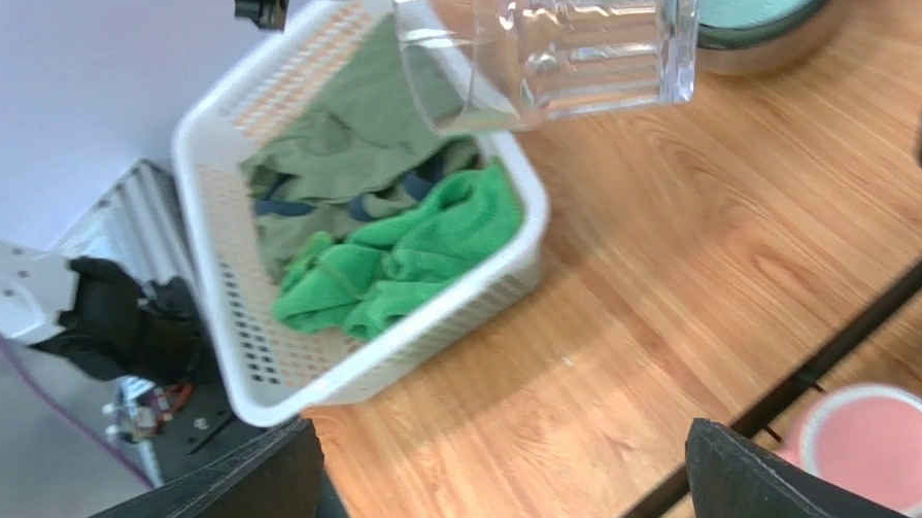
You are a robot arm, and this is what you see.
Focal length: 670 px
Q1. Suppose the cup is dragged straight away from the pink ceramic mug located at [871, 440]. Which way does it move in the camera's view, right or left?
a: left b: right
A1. a

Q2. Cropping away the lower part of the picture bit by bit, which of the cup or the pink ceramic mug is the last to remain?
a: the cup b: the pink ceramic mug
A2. a

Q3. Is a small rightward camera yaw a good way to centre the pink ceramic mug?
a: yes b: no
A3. a

